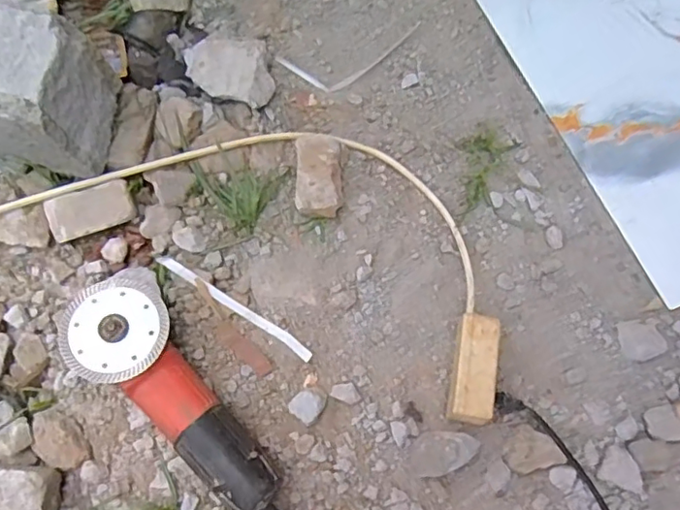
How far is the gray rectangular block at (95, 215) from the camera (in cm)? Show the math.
Endpoints: (48, 224), (132, 197)
Physical size ≈ 10.4 cm
Size in pixels = sqrt((132 - 48)^2 + (224 - 197)^2) = 88 px
Focal length ≈ 590 px
Distance from the camera = focal length * physical size / size in pixels = 590 * 10.4 / 88 = 69.7 cm
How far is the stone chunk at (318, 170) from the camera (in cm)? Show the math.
Endpoints: (318, 134), (318, 218)
Physical size ≈ 10.2 cm
Size in pixels = 218 - 134 = 84 px
Distance from the camera = focal length * physical size / size in pixels = 590 * 10.2 / 84 = 71.6 cm
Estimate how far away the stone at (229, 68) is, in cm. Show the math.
Endpoints: (186, 74), (271, 75)
Physical size ≈ 11.0 cm
Size in pixels = sqrt((271 - 186)^2 + (75 - 74)^2) = 85 px
Distance from the camera = focal length * physical size / size in pixels = 590 * 11.0 / 85 = 76.4 cm
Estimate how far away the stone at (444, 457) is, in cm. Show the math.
Endpoints: (408, 451), (479, 451)
Physical size ≈ 7.4 cm
Size in pixels = 479 - 408 = 71 px
Distance from the camera = focal length * physical size / size in pixels = 590 * 7.4 / 71 = 61.5 cm
